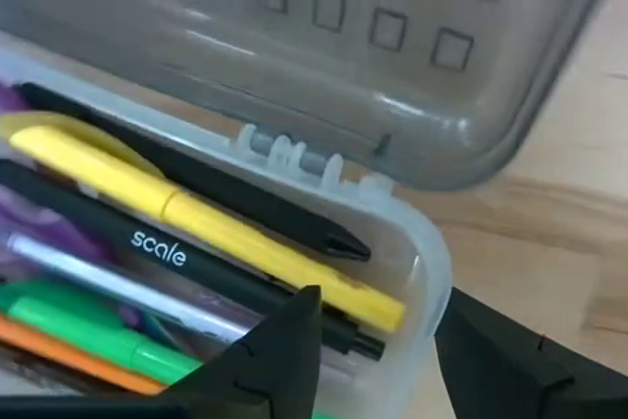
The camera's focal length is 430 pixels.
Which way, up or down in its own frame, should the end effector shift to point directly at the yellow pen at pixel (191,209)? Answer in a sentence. In the gripper's frame, the vertical direction toward the yellow pen at pixel (191,209) is up.
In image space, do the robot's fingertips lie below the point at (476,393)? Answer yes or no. No.
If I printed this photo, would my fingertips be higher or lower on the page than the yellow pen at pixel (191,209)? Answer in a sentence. The fingertips are lower in the photo.
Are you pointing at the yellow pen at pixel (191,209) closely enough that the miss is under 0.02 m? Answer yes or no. No
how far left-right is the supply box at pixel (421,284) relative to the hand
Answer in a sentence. Centering the tool tip on the supply box at pixel (421,284) calls for a sideways translation of 0.01 m right.
